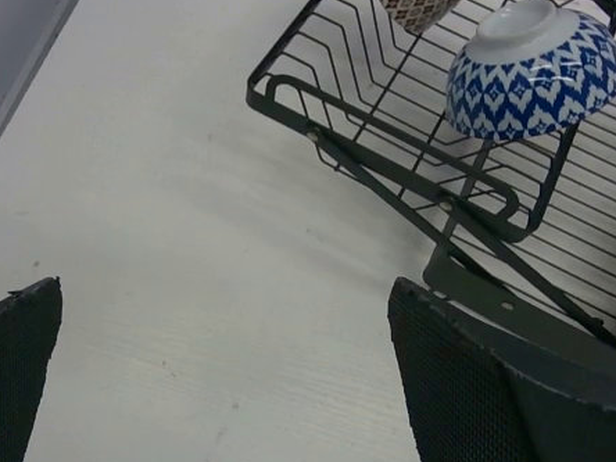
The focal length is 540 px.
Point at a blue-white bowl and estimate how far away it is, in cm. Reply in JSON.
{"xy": [540, 65], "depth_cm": 33.4}
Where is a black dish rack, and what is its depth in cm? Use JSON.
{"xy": [575, 210], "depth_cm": 46.8}
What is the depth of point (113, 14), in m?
0.54
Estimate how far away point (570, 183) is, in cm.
47.9
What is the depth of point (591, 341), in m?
0.37
